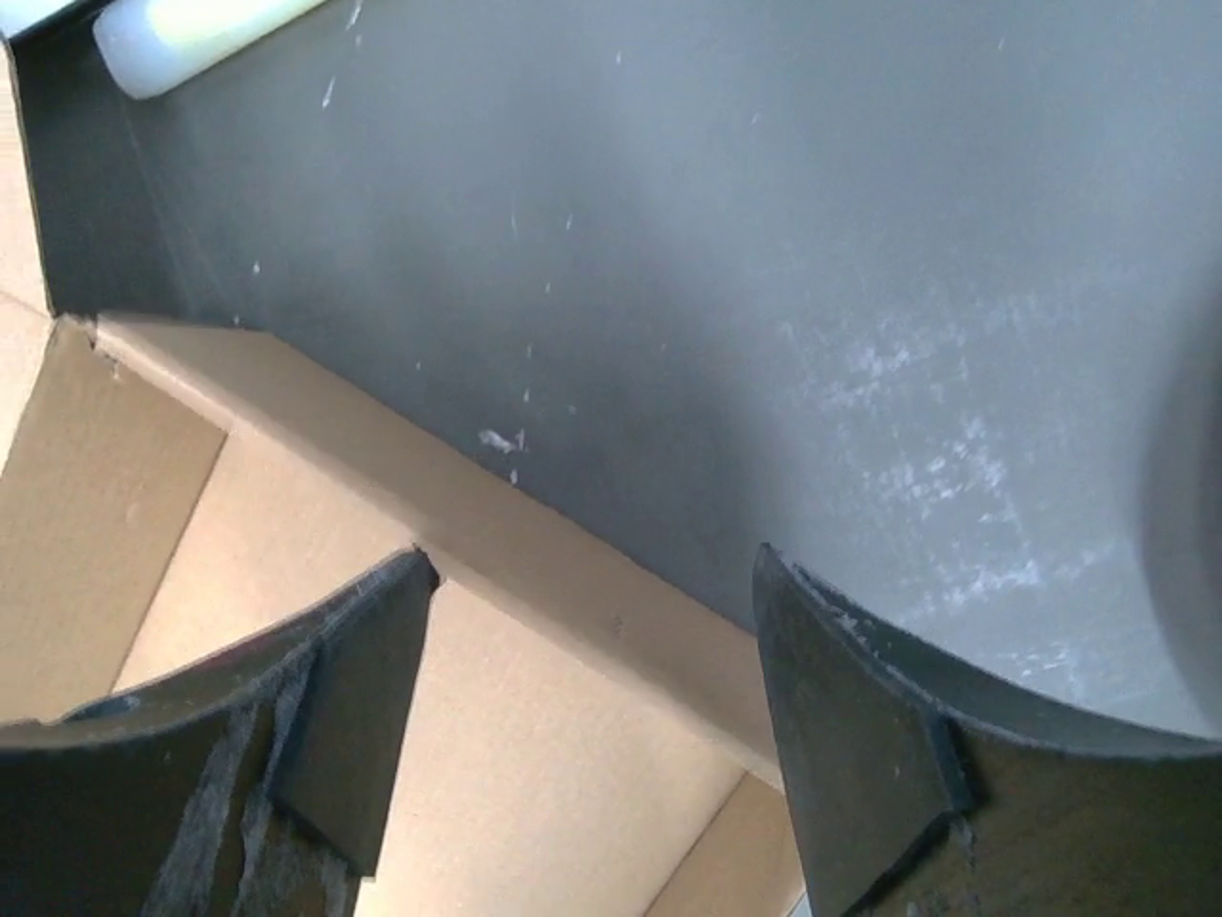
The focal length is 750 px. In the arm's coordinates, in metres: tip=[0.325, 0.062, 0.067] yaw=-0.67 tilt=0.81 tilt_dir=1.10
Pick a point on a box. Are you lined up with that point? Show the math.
Box: at (197, 482)
Spot straight below the gripper: (637, 524)
Error right in the picture ≈ -0.129 m
Error up in the picture ≈ 0.009 m
Picture right, in the arm's axes = (cos(yaw), sin(yaw)) = (cos(-0.67), sin(-0.67)) = (0.784, -0.621)
Picture up, in the arm's axes = (-sin(yaw), cos(yaw)) = (0.621, 0.784)
Move = error right × picture right + error up × picture up = -0.129 × (0.784, -0.621) + 0.009 × (0.621, 0.784) = (-0.096, 0.087) m
New position = tip + move = (0.325, 0.062) + (-0.096, 0.087) = (0.229, 0.149) m
Distance to move = √((-0.096)² + 0.087²) = 0.130 m
Lined up (within 0.02 m)? 0.130 ≥ 0.02, so no
